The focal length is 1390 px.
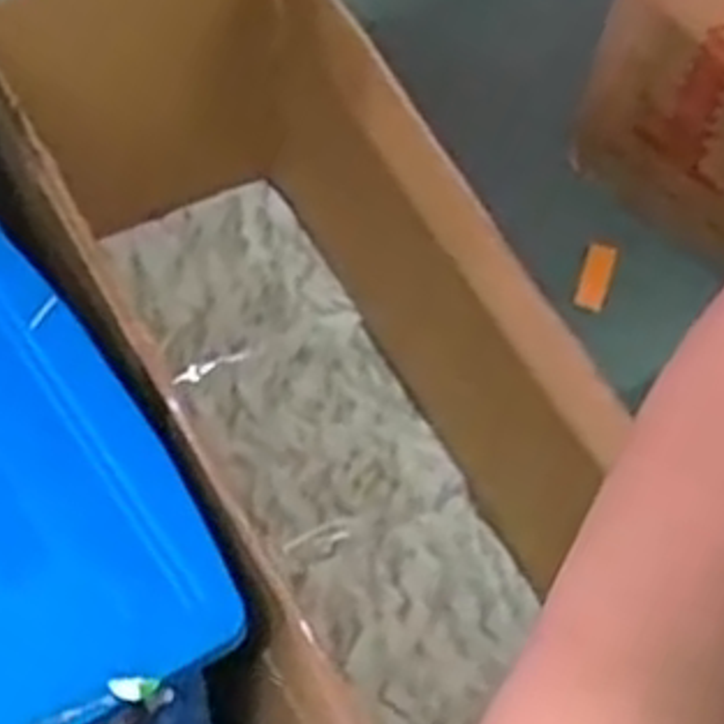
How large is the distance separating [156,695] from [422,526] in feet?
1.809

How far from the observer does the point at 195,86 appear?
5.322ft

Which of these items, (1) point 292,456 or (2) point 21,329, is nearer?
(2) point 21,329

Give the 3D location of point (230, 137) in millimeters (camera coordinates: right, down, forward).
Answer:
(-162, -273, 1689)

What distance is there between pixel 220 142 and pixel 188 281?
0.733ft

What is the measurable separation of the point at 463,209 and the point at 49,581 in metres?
0.462

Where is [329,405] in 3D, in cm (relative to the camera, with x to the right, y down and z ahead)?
(-3.5, 4.6, 144.3)

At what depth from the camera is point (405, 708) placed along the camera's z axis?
1267 mm

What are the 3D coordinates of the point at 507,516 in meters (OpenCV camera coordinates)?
(0.139, 0.150, 1.360)

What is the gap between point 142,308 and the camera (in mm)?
1463

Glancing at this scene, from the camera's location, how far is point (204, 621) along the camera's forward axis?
926 millimetres

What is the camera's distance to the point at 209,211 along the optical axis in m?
1.577

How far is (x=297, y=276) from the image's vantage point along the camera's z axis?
152.3cm

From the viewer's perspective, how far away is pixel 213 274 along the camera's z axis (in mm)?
1568

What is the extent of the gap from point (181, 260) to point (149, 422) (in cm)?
57.9

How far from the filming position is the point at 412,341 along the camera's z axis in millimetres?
1403

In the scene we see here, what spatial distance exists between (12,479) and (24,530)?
43 millimetres

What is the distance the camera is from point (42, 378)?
1031 millimetres

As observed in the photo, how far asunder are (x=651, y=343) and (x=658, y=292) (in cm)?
6.6

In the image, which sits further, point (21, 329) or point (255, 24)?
point (255, 24)
